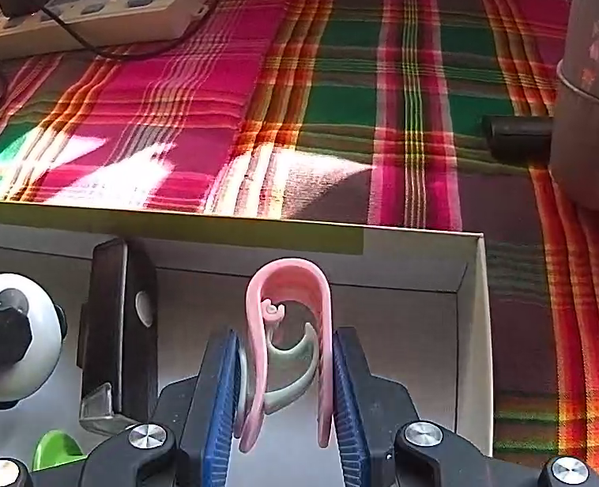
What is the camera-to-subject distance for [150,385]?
0.487 ft

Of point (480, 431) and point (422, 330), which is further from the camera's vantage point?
point (422, 330)

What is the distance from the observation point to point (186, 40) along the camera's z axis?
0.293m

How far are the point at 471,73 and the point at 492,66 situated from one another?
0.019 meters

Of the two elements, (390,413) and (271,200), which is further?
(271,200)

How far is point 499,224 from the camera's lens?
7.50 inches

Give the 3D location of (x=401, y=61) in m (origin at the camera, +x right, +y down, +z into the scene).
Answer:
(0.060, -0.106, 0.267)

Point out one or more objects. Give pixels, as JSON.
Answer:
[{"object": "pink clip", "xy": [290, 323]}]

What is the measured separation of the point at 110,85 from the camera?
0.898 ft

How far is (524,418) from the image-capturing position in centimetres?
14.2

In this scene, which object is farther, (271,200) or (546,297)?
(271,200)

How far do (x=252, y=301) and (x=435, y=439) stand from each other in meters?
0.060

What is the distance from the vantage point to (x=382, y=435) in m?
0.081

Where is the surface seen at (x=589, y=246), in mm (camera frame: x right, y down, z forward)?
(123, 2, 180)

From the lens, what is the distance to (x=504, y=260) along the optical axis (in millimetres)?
180

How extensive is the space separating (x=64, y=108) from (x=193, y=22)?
0.114m

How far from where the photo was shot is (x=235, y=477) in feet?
0.456

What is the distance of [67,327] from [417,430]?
145mm
